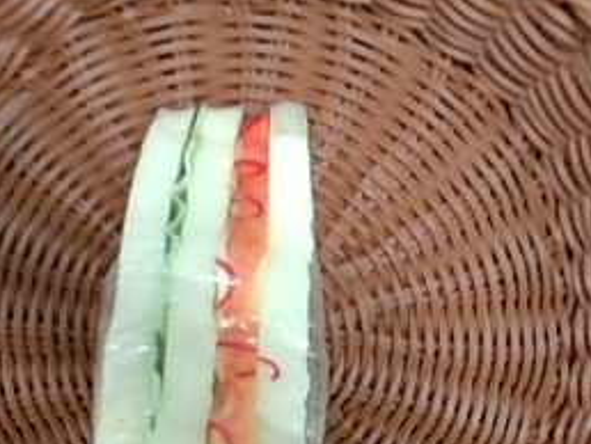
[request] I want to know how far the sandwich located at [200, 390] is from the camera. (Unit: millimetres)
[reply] 201 mm
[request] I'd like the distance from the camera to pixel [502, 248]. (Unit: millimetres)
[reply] 289 mm
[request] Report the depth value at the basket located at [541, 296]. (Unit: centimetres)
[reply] 29.3 cm
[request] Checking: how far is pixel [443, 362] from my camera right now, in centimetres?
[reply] 28.9 cm
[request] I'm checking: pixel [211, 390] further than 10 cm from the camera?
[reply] yes
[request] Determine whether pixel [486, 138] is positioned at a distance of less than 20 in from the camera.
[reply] yes
